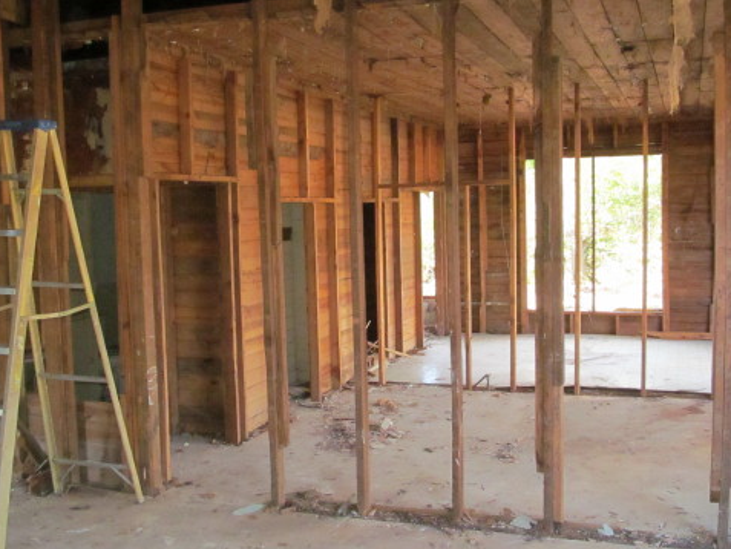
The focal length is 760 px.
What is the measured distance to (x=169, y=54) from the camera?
15.8ft

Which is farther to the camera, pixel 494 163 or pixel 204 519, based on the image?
pixel 494 163

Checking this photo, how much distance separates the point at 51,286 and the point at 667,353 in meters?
6.81

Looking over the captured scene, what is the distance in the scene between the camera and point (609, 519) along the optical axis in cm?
388

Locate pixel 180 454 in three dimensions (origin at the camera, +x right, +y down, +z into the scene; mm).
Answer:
(-1261, 1227, 5222)

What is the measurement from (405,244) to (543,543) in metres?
5.58

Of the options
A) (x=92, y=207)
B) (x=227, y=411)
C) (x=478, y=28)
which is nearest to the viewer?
(x=478, y=28)

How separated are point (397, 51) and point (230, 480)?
2.93 meters

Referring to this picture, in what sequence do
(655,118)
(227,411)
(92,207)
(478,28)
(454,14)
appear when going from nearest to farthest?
(454,14), (478,28), (227,411), (92,207), (655,118)

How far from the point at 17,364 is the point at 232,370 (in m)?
2.19

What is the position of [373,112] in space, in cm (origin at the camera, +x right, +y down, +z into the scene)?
(7, -148, 699)

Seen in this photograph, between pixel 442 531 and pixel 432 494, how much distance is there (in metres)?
0.52

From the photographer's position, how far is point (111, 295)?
6944 millimetres

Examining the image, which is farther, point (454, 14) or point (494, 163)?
point (494, 163)

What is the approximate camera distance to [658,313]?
379 inches

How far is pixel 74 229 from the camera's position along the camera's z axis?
13.2ft

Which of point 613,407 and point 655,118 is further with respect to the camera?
point 655,118

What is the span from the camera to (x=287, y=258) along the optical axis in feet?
23.4

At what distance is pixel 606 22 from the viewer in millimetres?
4441

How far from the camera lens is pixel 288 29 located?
445 cm

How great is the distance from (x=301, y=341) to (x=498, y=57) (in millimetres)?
3166

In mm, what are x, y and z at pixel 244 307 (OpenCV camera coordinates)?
(-877, 240, 5561)

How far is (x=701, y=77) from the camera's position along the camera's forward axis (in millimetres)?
6413
